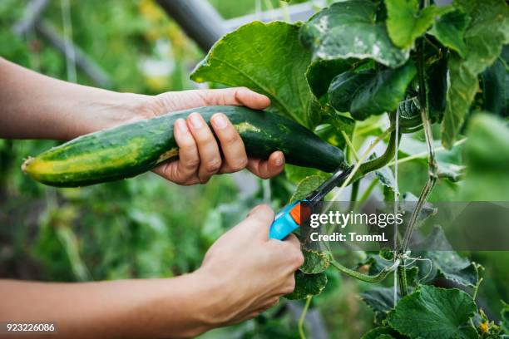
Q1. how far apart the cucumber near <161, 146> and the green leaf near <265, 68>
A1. around 15.0 centimetres

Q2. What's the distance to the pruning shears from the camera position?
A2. around 80.6 centimetres

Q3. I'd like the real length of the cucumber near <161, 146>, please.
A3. around 32.7 centimetres

